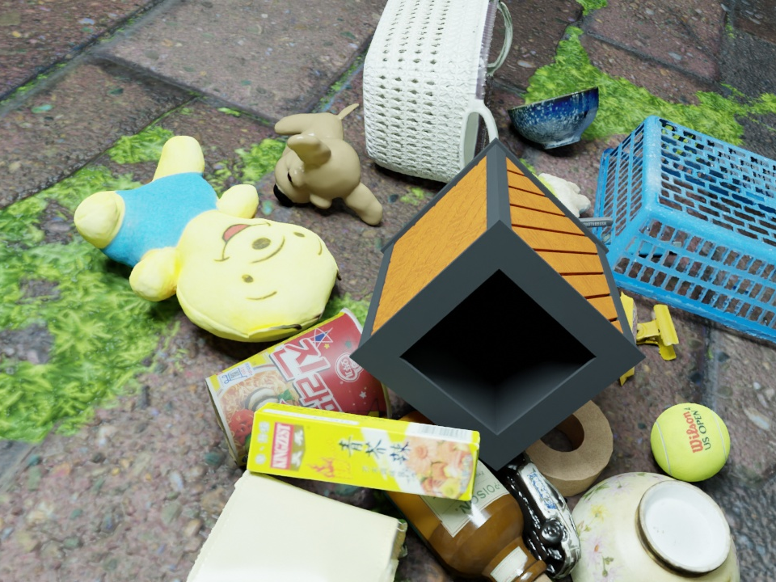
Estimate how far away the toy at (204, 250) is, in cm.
62.4
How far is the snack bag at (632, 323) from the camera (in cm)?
71.9
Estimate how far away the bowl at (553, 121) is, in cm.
91.7
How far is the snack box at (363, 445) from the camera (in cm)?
48.8
